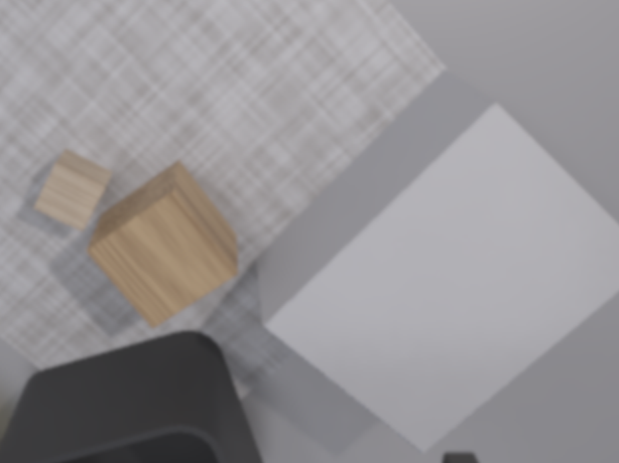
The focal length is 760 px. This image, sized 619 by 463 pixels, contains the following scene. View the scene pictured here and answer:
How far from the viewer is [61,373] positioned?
1.121 feet

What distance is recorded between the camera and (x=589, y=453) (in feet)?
1.316

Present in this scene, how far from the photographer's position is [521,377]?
0.379 metres

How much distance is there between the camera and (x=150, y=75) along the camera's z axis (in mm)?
304

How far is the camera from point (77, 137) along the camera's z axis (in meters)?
0.311

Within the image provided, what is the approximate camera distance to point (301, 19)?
0.303 metres

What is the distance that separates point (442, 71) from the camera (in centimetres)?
31.7
